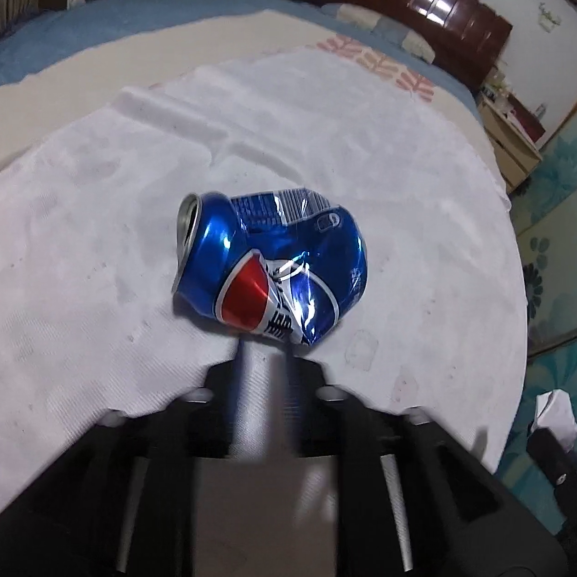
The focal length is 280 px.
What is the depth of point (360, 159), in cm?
29.4
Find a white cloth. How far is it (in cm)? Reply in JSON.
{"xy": [38, 314], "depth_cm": 12.4}
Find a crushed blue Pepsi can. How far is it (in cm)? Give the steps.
Pixel: (276, 264)
Endpoints: (178, 257), (367, 270)
Apparent size = sqrt((367 - 178)^2 + (270 - 257)^2) = 189 px
True size: about 9.4 cm
Depth = focal length * true size / apparent size = 280 * 9.4 / 189 = 13.9 cm
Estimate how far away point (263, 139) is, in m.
0.263
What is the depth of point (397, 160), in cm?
31.4
